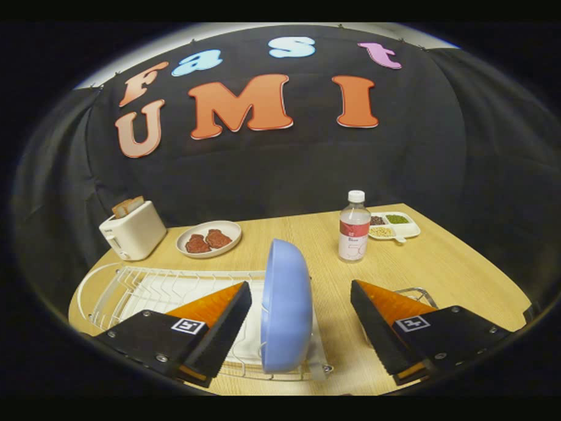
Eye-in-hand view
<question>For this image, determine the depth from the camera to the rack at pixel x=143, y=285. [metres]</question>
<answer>0.362</answer>
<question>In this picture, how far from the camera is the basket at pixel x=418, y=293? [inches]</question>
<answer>10.2</answer>
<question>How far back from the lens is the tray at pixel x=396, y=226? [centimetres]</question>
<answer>47.6</answer>
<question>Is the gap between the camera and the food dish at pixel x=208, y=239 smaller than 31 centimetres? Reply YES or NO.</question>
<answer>NO.</answer>
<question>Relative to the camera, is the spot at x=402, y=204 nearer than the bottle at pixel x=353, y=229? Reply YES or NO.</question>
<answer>NO.</answer>
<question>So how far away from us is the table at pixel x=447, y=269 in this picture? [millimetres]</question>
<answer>295</answer>
